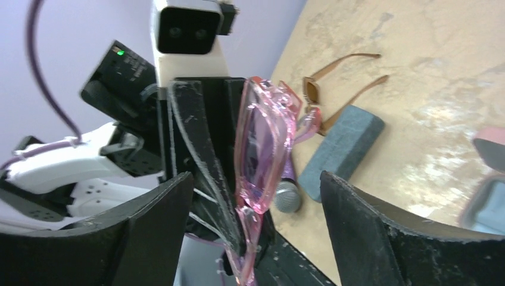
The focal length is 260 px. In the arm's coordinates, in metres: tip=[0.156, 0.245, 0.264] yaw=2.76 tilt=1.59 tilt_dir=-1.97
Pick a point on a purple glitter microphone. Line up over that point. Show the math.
Purple glitter microphone: at (288, 198)
Where the gripper would land: (254, 192)
Offset right in the picture: about -0.173 m (measured in the arm's xy plane; from this camera angle, the point appears right of the landing spot)
Offset up in the picture: about 0.169 m (measured in the arm's xy plane; from this camera angle, the point appears below the landing spot)
Picture right, in the arm's axes = (cos(yaw), sin(yaw)) = (cos(2.76), sin(2.76)) = (-0.928, 0.372)
Picture up, in the arm's axes = (-sin(yaw), cos(yaw)) = (-0.372, -0.928)
Move = offset right * picture right + offset up * picture up = -0.173 * (-0.928, 0.372) + 0.169 * (-0.372, -0.928) = (0.098, -0.221) m
Target = tip + move = (0.156, 0.245) + (0.098, -0.221) = (0.254, 0.024) m
Distance to move = sqrt(0.098^2 + (-0.221)^2) = 0.242 m
Lined up before the move (within 0.02 m)? 0.242 >= 0.02, so no
